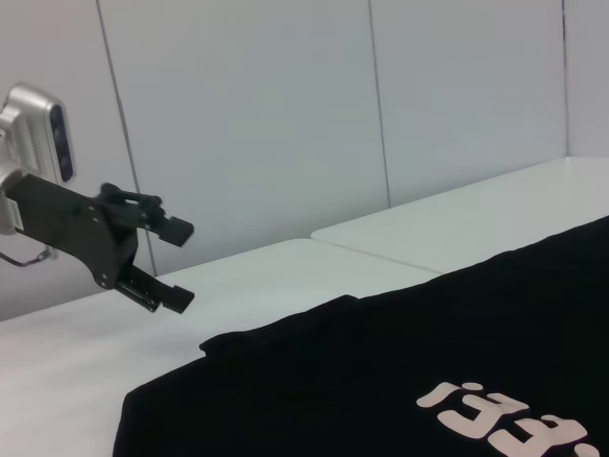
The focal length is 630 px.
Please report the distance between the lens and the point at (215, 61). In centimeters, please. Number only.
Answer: 84.8
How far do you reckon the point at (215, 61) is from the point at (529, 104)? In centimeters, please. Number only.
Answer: 57.4
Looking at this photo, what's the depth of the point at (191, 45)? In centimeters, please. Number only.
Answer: 83.1
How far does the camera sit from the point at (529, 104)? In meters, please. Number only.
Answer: 1.110
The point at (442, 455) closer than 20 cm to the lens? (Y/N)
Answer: N
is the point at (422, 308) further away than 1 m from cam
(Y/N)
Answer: N
